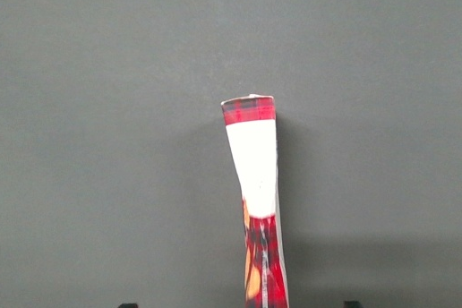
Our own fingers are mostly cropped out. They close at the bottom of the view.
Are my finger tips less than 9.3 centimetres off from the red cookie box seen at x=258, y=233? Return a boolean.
false
